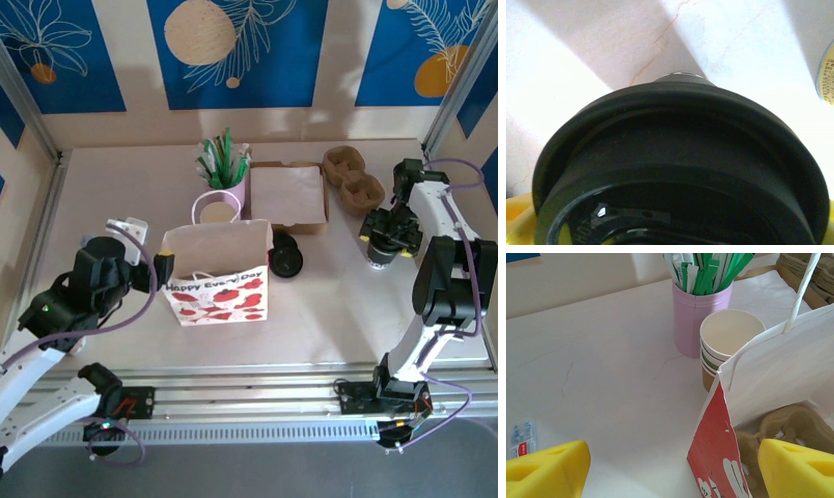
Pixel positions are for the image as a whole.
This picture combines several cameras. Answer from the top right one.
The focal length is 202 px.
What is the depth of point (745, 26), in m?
0.135
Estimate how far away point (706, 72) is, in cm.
14.9
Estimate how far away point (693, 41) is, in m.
0.141
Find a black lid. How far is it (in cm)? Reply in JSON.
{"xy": [675, 168], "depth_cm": 4.3}
